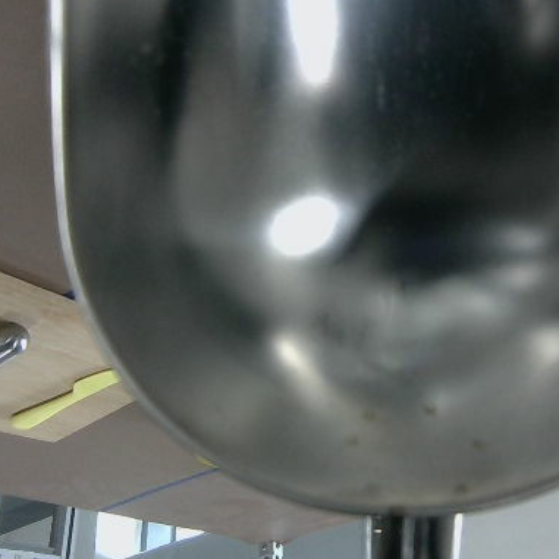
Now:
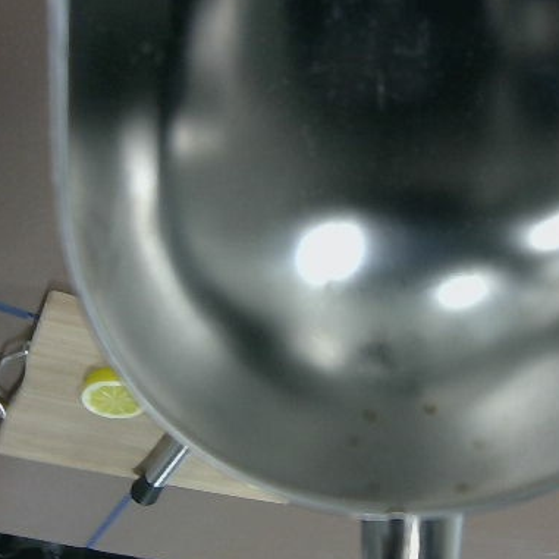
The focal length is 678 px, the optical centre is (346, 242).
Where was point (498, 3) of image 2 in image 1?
moved
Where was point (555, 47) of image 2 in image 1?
moved
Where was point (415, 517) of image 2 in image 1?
moved
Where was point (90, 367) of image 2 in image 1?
out of view
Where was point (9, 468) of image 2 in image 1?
out of view
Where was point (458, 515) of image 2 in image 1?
moved
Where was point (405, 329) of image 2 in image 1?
moved
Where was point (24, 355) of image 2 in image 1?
out of view
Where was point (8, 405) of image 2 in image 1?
out of view
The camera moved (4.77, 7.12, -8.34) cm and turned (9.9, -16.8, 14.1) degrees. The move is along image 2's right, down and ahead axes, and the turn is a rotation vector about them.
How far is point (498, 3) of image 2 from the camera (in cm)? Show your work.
In image 1: it moved, so can't triangulate
Estimated depth ≈ 11.3 cm
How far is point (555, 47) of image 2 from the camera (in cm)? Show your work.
In image 1: it moved, so can't triangulate
Estimated depth ≈ 11.7 cm
